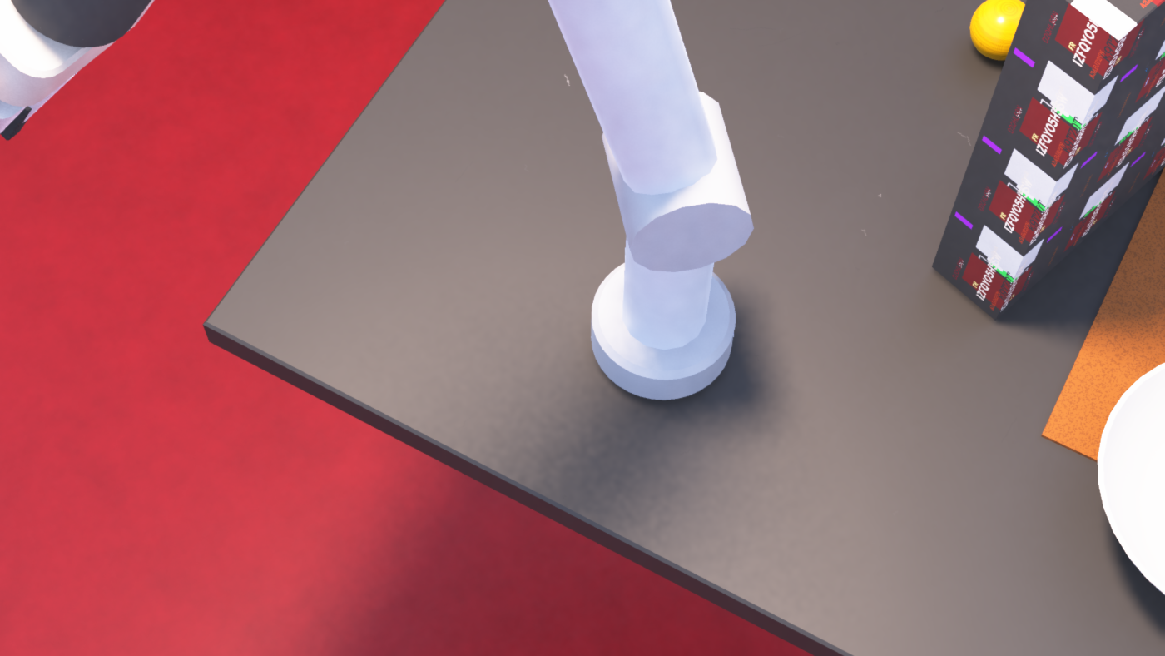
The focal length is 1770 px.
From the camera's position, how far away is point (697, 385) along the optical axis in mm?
1076

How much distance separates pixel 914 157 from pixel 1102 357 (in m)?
0.182

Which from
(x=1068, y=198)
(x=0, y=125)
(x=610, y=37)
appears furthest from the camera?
(x=1068, y=198)

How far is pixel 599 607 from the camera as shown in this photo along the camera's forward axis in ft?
6.112

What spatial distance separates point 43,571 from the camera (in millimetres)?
1877

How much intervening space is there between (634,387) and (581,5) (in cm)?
35.8

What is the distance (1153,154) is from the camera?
1.112 meters

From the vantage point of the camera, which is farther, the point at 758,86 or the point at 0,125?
the point at 758,86

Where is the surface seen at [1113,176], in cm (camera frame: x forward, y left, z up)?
(107.0, -32.2, 9.2)

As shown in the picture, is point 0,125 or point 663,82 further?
point 663,82

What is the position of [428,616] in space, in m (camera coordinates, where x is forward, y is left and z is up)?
(1.857, 0.161, -0.303)

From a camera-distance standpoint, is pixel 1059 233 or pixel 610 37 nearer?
pixel 610 37

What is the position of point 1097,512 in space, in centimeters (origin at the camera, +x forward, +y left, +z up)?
(105.2, -30.6, -11.0)

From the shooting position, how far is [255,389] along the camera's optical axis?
6.503 feet

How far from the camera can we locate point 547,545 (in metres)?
1.895

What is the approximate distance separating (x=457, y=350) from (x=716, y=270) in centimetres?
17.3

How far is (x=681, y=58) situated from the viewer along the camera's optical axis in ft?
2.738

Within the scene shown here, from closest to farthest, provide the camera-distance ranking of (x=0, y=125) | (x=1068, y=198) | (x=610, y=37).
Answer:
(x=0, y=125) → (x=610, y=37) → (x=1068, y=198)

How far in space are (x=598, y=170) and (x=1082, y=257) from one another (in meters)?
0.317

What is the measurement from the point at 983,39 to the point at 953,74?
0.032 m

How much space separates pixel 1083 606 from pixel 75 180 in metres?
1.451

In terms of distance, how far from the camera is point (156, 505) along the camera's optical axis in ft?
6.280

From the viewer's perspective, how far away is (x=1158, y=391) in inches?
41.21
